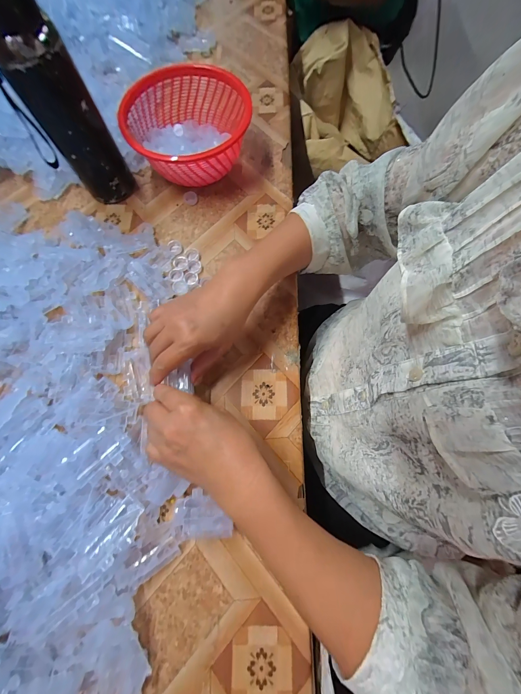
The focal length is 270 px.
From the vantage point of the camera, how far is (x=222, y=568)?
0.292 m

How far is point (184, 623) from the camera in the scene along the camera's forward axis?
0.280 m

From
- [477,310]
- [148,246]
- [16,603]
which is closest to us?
[477,310]

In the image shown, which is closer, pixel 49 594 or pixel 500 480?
pixel 500 480

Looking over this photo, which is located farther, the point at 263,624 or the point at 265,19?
the point at 265,19

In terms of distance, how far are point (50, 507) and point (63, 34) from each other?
0.785 m

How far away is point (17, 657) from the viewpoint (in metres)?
0.246

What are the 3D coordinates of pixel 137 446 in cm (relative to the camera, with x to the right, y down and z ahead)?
(-14.5, 11.7, 31.8)

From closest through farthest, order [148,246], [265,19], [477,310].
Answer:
[477,310] < [148,246] < [265,19]

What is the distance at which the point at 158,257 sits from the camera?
15.35 inches

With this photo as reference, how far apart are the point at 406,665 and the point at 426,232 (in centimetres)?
31.1

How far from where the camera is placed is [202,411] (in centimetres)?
23.8

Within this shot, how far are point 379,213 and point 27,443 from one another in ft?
1.477

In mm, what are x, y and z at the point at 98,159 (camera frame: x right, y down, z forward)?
(-219, -254, 355)

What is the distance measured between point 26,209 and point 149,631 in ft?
1.915

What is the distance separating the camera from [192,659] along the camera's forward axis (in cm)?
27.1

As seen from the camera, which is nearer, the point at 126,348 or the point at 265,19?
the point at 126,348

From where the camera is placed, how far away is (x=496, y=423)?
0.161 metres

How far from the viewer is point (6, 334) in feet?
1.087

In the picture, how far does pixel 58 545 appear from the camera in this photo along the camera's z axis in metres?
0.258

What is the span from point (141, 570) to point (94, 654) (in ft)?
0.221

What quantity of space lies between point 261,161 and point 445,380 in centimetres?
44.3

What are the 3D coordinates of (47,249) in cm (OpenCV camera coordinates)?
(-28.4, -13.0, 35.1)
